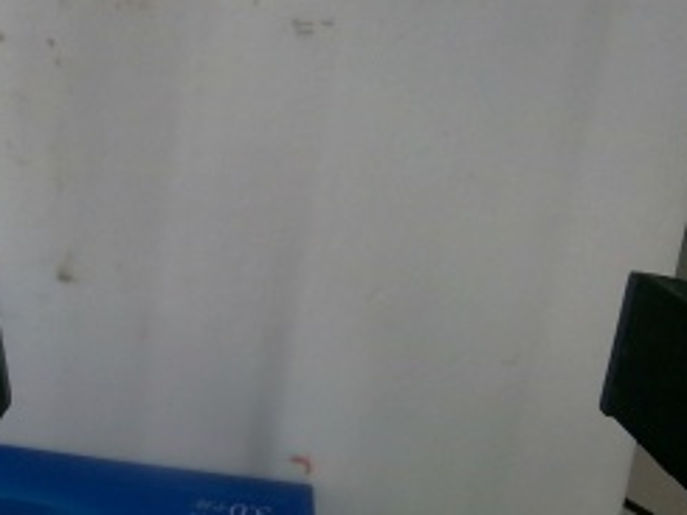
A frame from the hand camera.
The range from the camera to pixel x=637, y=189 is 0.271 m.
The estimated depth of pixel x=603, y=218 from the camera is 0.272 m.
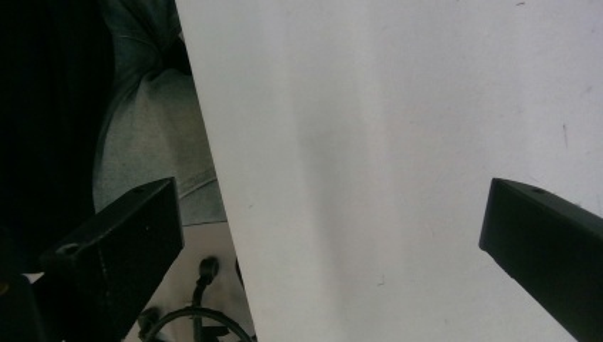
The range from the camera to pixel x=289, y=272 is 0.224 m.
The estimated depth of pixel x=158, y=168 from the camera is 0.312 m.
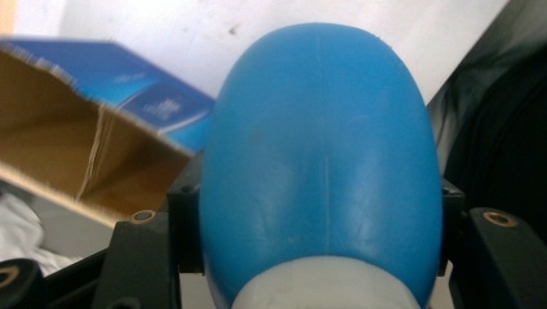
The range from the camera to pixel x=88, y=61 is 0.266 m.
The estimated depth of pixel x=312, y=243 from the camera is 0.060 m.
